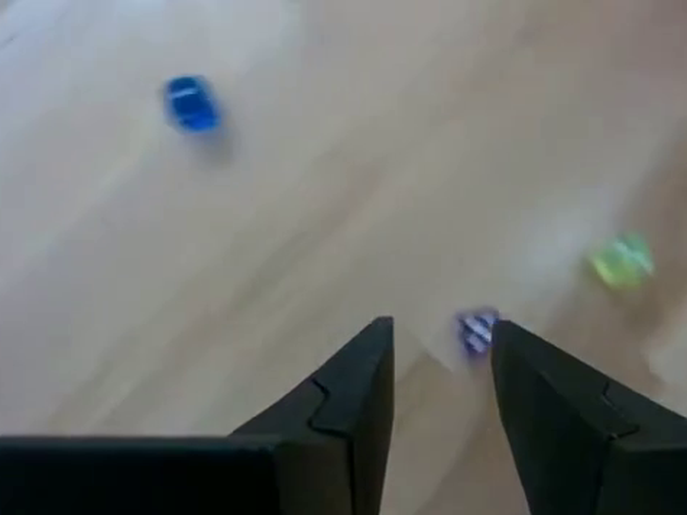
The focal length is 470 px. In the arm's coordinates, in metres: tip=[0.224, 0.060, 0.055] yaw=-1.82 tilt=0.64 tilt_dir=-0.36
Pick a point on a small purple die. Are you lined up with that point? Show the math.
Small purple die: at (478, 332)
Going straight down, the gripper lands at: (415, 365)
Error right in the picture ≈ 0.022 m
Error up in the picture ≈ 0.012 m
Picture right, in the arm's axes = (cos(yaw), sin(yaw)) = (cos(-1.82), sin(-1.82)) = (-0.247, -0.969)
Picture up, in the arm's axes = (-sin(yaw), cos(yaw)) = (0.969, -0.247)
Move = error right · picture right + error up · picture up = 0.022 · (-0.247, -0.969) + 0.012 · (0.969, -0.247) = (0.006, -0.024) m
Goal = tip + move = (0.224, 0.060) + (0.006, -0.024) = (0.230, 0.036) m
Length of the move = √(0.006² + (-0.024)²) = 0.025 m
Lined up (within 0.02 m)? 0.025 ≥ 0.02, so no
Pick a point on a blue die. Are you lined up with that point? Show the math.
Blue die: at (190, 104)
Going straight down, the gripper lands at: (415, 365)
Error right in the picture ≈ -0.083 m
Error up in the picture ≈ 0.091 m
Picture right, in the arm's axes = (cos(yaw), sin(yaw)) = (cos(-1.82), sin(-1.82)) = (-0.247, -0.969)
Picture up, in the arm's axes = (-sin(yaw), cos(yaw)) = (0.969, -0.247)
Move = error right · picture right + error up · picture up = -0.083 · (-0.247, -0.969) + 0.091 · (0.969, -0.247) = (0.109, 0.058) m
Goal = tip + move = (0.224, 0.060) + (0.109, 0.058) = (0.333, 0.118) m
Length of the move = √(0.109² + 0.058²) = 0.123 m
Lined up (within 0.02 m)? 0.123 ≥ 0.02, so no
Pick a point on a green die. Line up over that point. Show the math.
Green die: at (622, 261)
Going straight down, the gripper lands at: (415, 365)
Error right in the picture ≈ 0.076 m
Error up in the picture ≈ 0.038 m
Picture right, in the arm's axes = (cos(yaw), sin(yaw)) = (cos(-1.82), sin(-1.82)) = (-0.247, -0.969)
Picture up, in the arm's axes = (-sin(yaw), cos(yaw)) = (0.969, -0.247)
Move = error right · picture right + error up · picture up = 0.076 · (-0.247, -0.969) + 0.038 · (0.969, -0.247) = (0.018, -0.083) m
Goal = tip + move = (0.224, 0.060) + (0.018, -0.083) = (0.242, -0.023) m
Length of the move = √(0.018² + (-0.083)²) = 0.085 m
Already lined up (within 0.02 m)? 0.085 ≥ 0.02, so no
